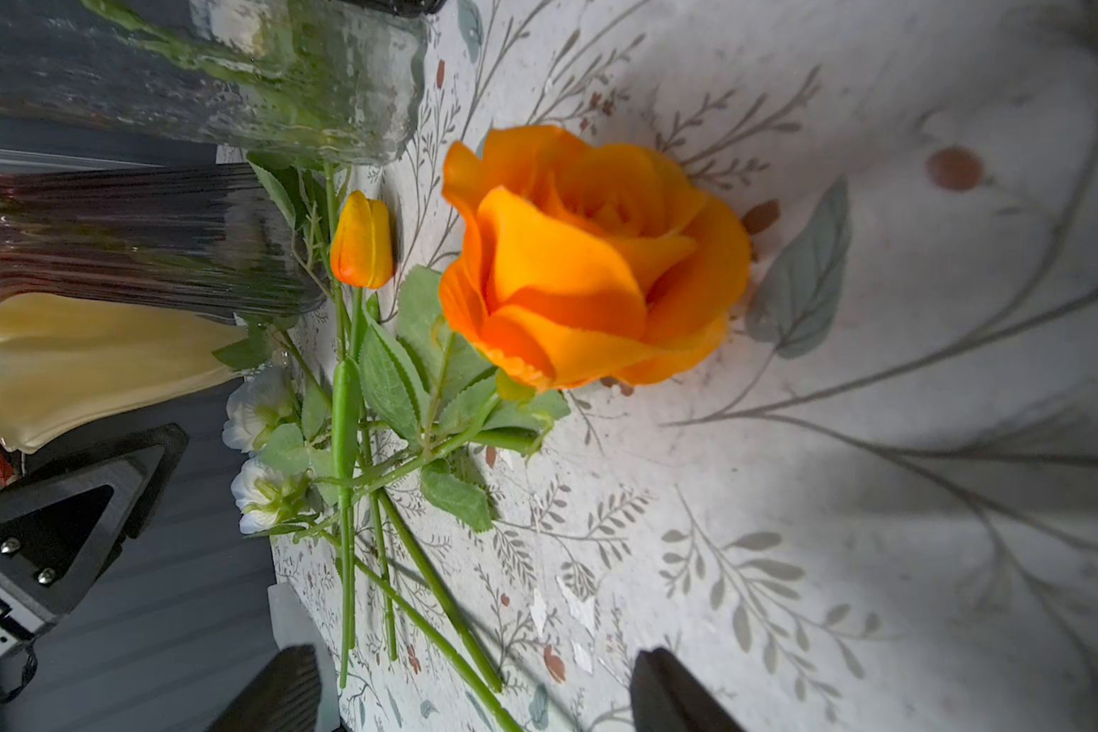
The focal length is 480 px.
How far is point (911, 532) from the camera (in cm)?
9.0
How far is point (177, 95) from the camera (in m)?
0.18
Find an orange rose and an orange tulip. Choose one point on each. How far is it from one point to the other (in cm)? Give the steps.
Orange rose: at (595, 280), depth ≈ 9.0 cm
Orange tulip: at (359, 251), depth ≈ 24.0 cm
Offset in the image plane ≈ 9.5 cm
Depth offset = 24.0 - 9.0 = 15.0 cm
Total distance = √(offset in the image plane² + depth offset²) = √(9.5² + 15.0²) = 17.8 cm
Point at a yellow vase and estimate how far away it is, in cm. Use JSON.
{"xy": [71, 360], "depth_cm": 39.5}
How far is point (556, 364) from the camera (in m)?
0.10
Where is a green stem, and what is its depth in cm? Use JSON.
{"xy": [473, 682], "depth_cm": 22.7}
